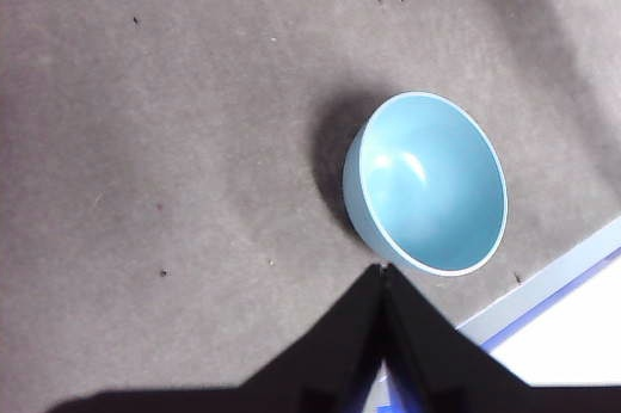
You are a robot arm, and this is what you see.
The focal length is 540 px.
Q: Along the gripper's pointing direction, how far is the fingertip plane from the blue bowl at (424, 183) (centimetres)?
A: about 26.4 centimetres
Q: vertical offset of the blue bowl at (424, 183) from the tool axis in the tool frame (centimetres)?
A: down by 7.5 centimetres
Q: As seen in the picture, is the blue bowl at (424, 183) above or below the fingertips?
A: above
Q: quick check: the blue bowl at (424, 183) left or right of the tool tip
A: right
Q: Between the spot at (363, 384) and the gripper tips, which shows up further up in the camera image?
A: the gripper tips
